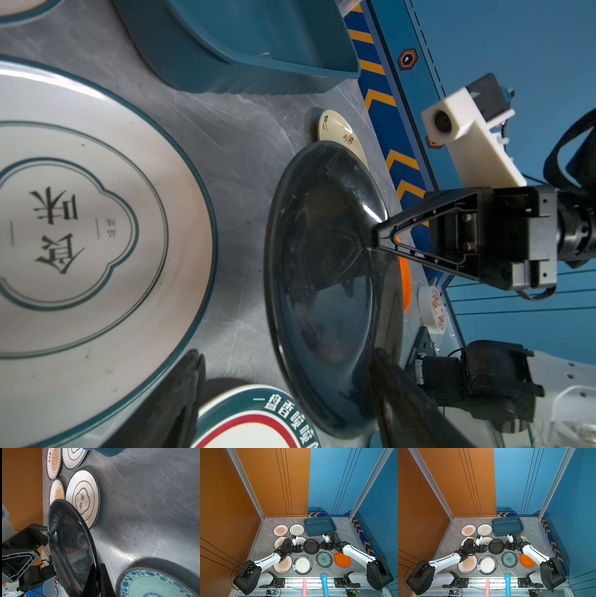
**Question:** Sideways and up-down adjustment to point the claw at the cream plate at <342, 134>? Use centimetres. Return JSON. Use signs: + is right and up.
**Answer:** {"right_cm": 10.6, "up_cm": 1.5}

**Question:** At what distance from the camera does the cream plate at <342, 134> appear? Use centimetres. Return JSON.
**Answer:** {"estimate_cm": 44.8}

